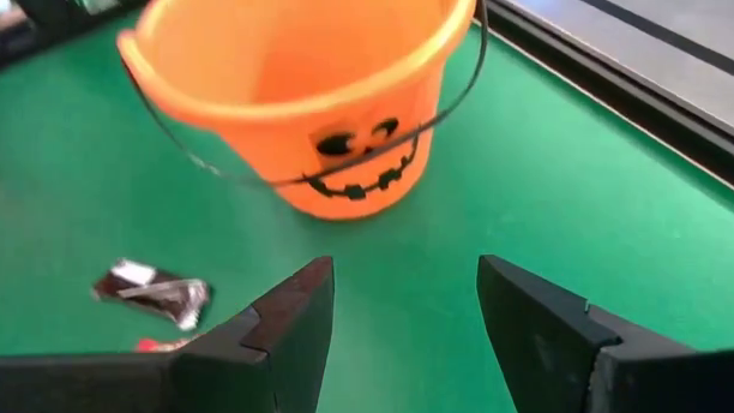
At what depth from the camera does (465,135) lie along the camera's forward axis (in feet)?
0.958

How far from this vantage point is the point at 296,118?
142 millimetres

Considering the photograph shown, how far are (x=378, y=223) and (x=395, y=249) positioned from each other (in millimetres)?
23

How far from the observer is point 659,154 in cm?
25.4

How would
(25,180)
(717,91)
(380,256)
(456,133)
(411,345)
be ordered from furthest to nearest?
(717,91) > (25,180) > (456,133) > (380,256) > (411,345)

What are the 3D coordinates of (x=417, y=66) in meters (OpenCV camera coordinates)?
(0.019, -0.052, 0.145)

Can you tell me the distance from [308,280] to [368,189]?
131mm

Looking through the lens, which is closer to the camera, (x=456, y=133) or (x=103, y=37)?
(x=456, y=133)

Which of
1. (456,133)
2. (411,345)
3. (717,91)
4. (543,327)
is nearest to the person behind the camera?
(543,327)

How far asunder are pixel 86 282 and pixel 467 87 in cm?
31.4

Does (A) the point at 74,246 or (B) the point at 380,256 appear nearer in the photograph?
(B) the point at 380,256

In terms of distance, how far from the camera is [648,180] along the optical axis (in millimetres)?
246

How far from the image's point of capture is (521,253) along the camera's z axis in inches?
9.23

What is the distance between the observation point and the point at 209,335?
2.54 inches

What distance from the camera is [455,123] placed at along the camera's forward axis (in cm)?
30.1

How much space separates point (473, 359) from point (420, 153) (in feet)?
0.388

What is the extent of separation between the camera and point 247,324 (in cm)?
6.7

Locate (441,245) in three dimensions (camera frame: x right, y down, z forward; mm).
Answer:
(48, 25, 247)

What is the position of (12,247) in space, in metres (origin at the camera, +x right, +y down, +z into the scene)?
(-0.280, 0.033, 0.312)

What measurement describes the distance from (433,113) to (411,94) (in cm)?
3.7

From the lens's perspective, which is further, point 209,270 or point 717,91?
point 717,91

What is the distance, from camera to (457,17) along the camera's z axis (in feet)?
0.508

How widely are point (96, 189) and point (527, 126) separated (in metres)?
0.354
